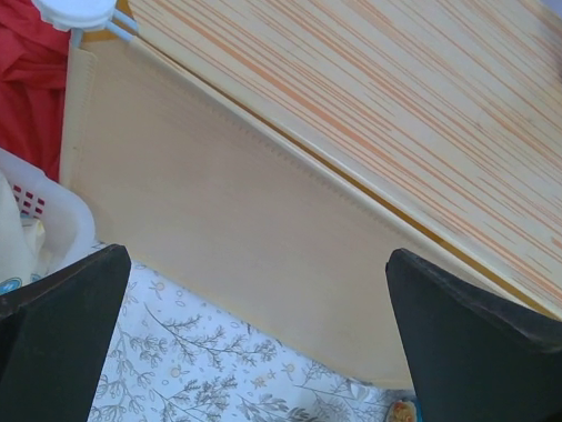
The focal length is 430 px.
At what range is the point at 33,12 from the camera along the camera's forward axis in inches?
17.82

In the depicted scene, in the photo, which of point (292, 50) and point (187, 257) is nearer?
point (292, 50)

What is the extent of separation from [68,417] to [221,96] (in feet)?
0.474

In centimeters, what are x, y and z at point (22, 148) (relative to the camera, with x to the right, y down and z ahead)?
(-25.7, -6.3, 41.6)

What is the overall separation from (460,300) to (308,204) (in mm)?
156

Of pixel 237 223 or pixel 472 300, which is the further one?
pixel 237 223

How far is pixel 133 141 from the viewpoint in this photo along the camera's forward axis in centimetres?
26.0

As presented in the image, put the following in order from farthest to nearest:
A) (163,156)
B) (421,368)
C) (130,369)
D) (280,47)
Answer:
(130,369)
(163,156)
(280,47)
(421,368)

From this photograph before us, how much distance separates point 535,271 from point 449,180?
0.077 metres

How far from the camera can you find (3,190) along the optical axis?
1.022ft

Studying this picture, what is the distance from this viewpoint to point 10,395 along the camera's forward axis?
8.5cm

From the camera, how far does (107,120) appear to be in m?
0.252

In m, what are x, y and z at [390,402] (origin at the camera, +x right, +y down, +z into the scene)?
(0.137, 0.240, 0.547)

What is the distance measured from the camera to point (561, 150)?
33.3 centimetres

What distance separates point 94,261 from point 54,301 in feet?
0.090

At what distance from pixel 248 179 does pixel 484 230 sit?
14.1cm

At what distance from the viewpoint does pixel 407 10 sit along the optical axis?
0.300 m

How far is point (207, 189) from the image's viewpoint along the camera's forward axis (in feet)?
0.906

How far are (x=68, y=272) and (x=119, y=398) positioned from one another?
344 millimetres

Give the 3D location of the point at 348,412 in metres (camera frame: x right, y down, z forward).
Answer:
(0.079, 0.239, 0.515)

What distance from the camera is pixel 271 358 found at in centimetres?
49.3

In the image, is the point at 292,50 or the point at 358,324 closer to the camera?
the point at 292,50

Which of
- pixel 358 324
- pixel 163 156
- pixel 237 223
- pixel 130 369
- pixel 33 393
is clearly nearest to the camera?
pixel 33 393
